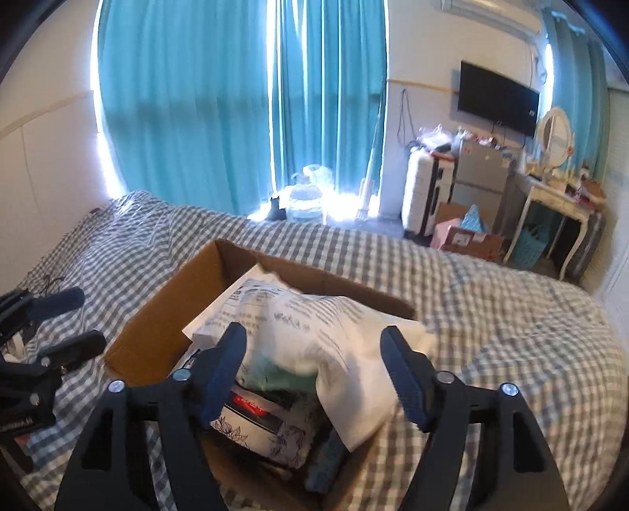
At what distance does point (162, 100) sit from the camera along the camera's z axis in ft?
2.63

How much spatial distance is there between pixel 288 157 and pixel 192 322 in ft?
6.95

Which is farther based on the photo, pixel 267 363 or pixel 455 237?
pixel 455 237

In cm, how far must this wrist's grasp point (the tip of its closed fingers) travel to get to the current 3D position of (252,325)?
4.4

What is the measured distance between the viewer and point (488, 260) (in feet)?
3.98

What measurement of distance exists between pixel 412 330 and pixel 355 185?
204.4 centimetres

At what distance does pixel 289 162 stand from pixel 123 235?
187.9 centimetres

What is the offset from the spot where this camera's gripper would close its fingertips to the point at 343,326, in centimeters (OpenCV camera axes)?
(1.6, 0.0, 1.1)

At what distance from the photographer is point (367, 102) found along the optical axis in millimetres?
1607

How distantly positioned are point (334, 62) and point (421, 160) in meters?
1.11

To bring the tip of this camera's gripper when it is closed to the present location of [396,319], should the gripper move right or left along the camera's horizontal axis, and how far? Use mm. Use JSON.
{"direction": "right", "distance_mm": 59}

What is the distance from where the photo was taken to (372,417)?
0.12 meters

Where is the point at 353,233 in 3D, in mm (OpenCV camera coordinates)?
(69, -55, 423)

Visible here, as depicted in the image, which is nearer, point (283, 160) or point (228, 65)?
point (228, 65)

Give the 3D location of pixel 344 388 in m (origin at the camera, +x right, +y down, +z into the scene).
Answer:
(0.016, 0.066, 0.116)

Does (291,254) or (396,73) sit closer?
(291,254)

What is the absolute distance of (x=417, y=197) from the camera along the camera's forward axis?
1.50m

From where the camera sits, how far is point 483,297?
1.024 ft

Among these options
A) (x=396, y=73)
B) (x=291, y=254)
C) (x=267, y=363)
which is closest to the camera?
(x=267, y=363)

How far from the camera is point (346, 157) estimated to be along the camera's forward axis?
1.93 m

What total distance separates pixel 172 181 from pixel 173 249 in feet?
2.92

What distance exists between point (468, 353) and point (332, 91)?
2.05 meters

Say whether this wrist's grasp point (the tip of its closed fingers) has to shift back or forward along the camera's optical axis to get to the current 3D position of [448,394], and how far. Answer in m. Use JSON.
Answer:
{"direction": "back", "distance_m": 0.068}

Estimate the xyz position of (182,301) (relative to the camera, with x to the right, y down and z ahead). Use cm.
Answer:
(-13.7, 3.9, 22.5)

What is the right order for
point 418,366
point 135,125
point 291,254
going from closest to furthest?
point 418,366 < point 291,254 < point 135,125

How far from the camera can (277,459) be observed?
5.15 inches

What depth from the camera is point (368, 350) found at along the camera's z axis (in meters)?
0.13
